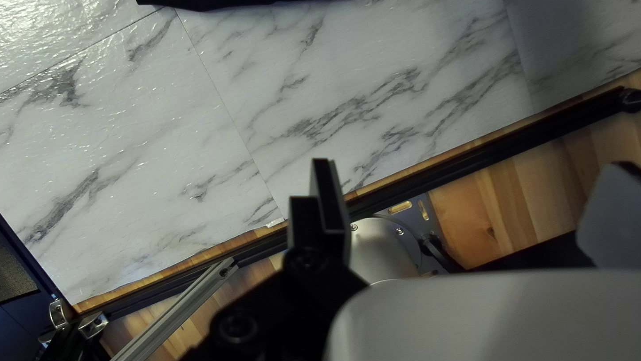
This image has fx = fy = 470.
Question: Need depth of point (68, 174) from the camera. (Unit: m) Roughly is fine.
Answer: around 0.52 meters

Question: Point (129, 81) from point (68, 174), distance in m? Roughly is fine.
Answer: around 0.14 meters

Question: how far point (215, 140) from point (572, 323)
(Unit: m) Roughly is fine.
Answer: around 0.48 meters

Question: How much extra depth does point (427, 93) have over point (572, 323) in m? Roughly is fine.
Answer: around 0.45 meters

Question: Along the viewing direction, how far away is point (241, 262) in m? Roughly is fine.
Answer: around 0.57 meters

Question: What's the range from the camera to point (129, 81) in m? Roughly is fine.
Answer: around 0.49 meters

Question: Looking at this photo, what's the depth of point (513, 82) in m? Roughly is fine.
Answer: around 0.53 meters

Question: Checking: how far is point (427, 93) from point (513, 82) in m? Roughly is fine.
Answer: around 0.09 meters

